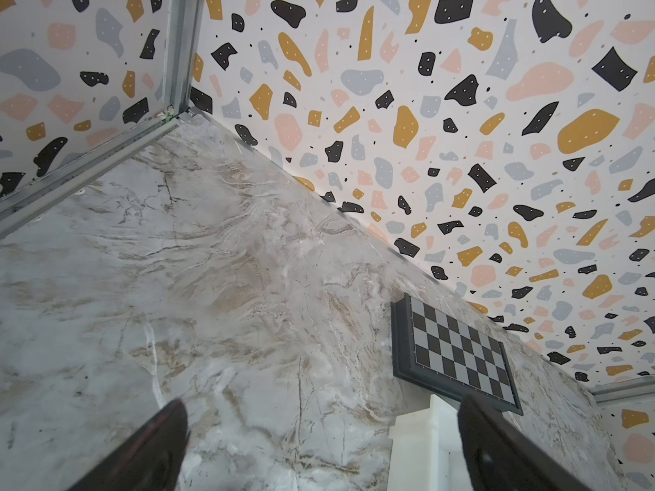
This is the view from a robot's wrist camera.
The surface at x=369, y=376 and the surface at x=297, y=155 are 15.2 inches apart.
The surface at x=409, y=280 sits 21.9 inches from the camera.
Between the surface at x=110, y=72 and the surface at x=297, y=155, the one closer to the camera is the surface at x=110, y=72.
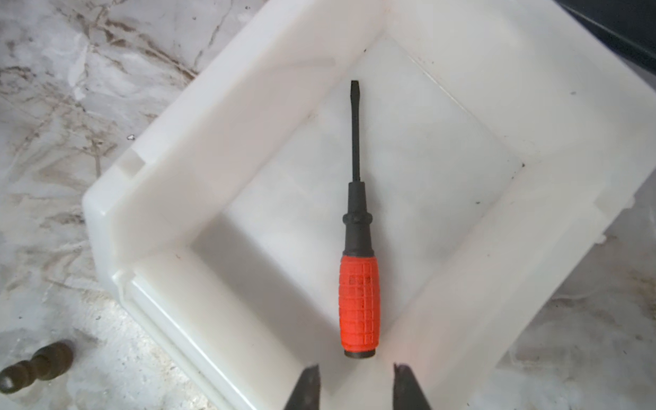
The surface at x=451, y=400 and the surface at x=501, y=71 are 4.4 inches apart.
The surface at x=21, y=330 sits 7.7 inches from the camera.
Between the surface at x=90, y=111 and the surface at x=511, y=127, the one closer to the camera is the surface at x=511, y=127.
